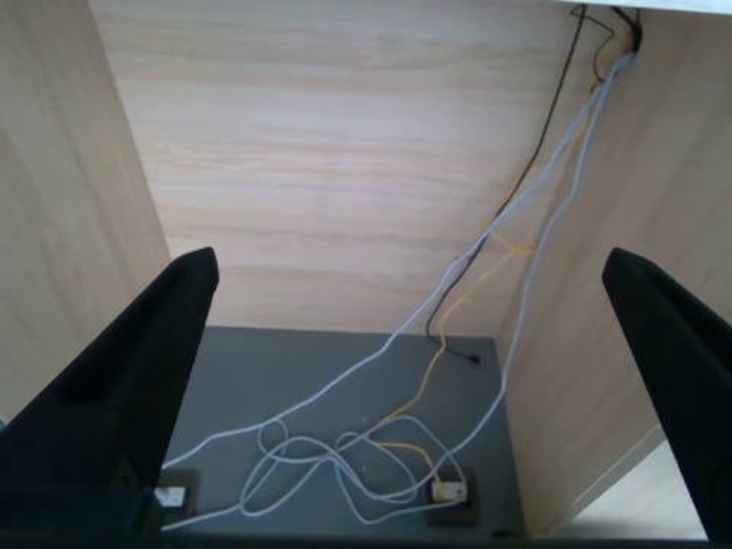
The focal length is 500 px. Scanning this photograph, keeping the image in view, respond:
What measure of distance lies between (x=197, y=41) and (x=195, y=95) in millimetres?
83

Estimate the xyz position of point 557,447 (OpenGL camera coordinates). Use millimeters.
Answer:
(330, -297, -867)

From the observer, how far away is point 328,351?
3.888 ft

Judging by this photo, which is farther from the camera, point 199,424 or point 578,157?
point 199,424

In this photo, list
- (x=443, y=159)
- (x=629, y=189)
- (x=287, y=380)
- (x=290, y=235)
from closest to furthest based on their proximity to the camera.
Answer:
(x=629, y=189), (x=443, y=159), (x=290, y=235), (x=287, y=380)

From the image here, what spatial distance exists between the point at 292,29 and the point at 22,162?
0.384 m

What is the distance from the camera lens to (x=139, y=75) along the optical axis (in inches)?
30.99

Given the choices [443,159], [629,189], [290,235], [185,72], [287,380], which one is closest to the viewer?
[629,189]

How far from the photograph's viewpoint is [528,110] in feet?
2.656

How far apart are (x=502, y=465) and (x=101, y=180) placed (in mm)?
900

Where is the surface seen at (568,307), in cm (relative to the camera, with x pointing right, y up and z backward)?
(34.2, -5.7, -85.6)

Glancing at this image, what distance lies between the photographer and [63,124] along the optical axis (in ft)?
2.208

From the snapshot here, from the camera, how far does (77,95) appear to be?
27.59 inches

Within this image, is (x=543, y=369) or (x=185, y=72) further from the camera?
(x=543, y=369)

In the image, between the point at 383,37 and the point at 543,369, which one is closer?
the point at 383,37

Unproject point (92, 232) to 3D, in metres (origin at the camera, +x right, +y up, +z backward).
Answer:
(-0.393, 0.060, -0.758)

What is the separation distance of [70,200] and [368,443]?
2.296 feet

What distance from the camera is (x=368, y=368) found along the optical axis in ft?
3.810

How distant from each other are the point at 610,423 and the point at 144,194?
0.831 m

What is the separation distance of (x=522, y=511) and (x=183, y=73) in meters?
0.984

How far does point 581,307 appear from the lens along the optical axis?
2.644 ft

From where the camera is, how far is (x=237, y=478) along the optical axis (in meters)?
1.013

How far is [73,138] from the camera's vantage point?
69.8 cm
